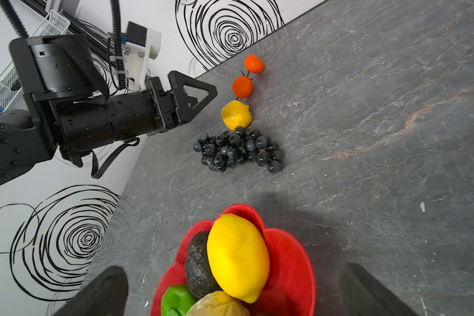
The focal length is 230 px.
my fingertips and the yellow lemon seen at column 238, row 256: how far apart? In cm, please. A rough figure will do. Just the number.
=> 16
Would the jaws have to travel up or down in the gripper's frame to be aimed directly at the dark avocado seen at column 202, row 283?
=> down
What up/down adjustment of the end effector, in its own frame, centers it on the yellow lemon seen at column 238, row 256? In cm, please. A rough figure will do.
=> down: 12
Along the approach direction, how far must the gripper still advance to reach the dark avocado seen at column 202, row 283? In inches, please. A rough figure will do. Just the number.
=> 4
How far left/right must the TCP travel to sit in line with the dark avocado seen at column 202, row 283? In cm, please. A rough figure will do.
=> left: 4
